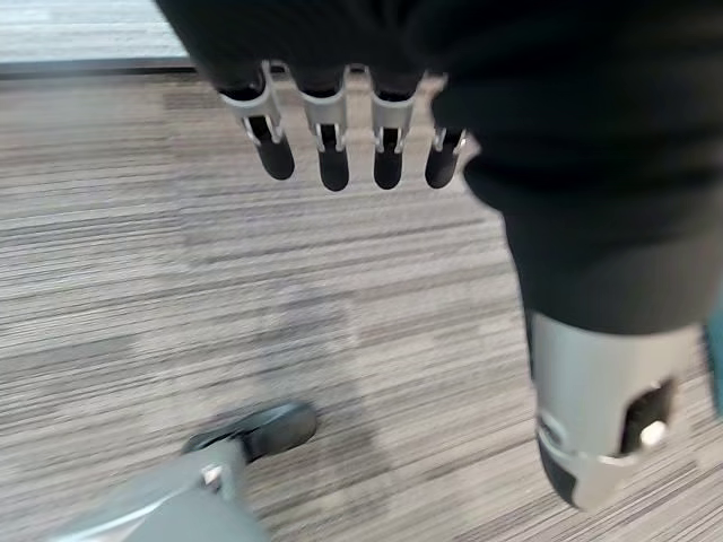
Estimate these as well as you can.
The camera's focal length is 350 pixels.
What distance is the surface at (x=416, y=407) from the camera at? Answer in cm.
55.7 cm
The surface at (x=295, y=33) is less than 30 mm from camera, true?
no
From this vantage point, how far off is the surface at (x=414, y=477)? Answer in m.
0.544 m
